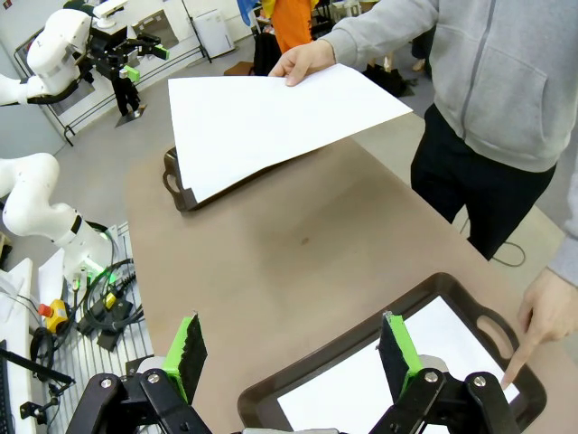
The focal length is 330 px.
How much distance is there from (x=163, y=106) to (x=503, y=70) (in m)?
3.64

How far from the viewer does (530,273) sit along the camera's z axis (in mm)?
1248

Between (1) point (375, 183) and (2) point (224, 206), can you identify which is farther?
(2) point (224, 206)

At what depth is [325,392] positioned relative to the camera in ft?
1.44

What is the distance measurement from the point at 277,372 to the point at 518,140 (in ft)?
1.86

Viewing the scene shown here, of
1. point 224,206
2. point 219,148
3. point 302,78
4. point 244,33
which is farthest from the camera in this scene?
point 244,33

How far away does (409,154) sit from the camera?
1927mm

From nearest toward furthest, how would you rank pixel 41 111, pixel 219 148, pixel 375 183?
pixel 219 148
pixel 375 183
pixel 41 111

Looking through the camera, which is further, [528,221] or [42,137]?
[42,137]

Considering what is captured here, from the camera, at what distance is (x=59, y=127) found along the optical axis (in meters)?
3.56

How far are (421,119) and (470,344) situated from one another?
2.04m

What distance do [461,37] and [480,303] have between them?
0.45 m

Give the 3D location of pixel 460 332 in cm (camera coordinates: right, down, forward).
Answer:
(26.2, 16.2, 43.8)

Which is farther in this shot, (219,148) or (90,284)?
(90,284)

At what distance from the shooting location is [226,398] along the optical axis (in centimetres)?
47.1

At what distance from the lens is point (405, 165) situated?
1878 mm

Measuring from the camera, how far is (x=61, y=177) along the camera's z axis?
122.35 inches

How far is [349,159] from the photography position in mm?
727

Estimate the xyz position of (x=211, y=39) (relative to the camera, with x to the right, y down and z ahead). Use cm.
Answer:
(-102.1, -243.6, 368.7)

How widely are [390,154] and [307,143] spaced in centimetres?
173.1

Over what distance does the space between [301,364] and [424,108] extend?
2259 millimetres

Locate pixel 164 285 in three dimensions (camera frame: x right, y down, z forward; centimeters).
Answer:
(-26.2, 12.2, 64.1)

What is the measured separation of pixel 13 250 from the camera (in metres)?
2.56
